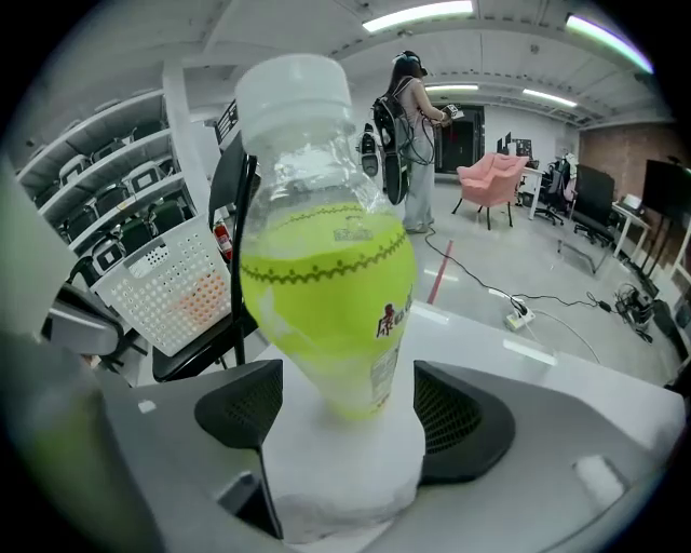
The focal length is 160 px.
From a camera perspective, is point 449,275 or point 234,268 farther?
point 449,275

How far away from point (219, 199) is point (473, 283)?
1.267 meters

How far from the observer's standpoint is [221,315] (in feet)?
1.006

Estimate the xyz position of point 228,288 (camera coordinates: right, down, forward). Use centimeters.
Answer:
(-24.9, 1.5, 30.3)

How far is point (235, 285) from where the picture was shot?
269 millimetres

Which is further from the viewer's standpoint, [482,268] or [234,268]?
[482,268]

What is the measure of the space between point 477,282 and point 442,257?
32.9cm

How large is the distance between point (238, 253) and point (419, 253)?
1.203 metres

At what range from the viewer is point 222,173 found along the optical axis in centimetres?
36.4

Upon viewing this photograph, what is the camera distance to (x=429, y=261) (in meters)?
1.071

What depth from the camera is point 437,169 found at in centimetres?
490.1

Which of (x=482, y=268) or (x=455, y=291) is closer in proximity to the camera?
(x=455, y=291)

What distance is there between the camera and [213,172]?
243.9 cm

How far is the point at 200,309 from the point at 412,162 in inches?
58.82

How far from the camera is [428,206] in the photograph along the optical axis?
129.4 cm

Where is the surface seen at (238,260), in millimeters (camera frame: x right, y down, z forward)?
(-191, -37, 258)

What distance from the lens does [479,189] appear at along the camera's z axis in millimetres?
1284

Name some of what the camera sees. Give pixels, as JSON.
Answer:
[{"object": "bottle", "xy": [329, 282]}]
